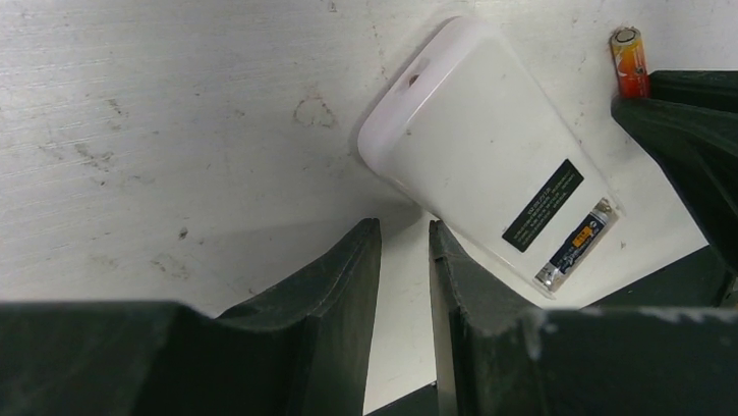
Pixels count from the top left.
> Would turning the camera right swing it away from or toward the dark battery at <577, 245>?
toward
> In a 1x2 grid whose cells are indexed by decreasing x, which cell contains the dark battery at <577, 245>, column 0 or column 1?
column 0
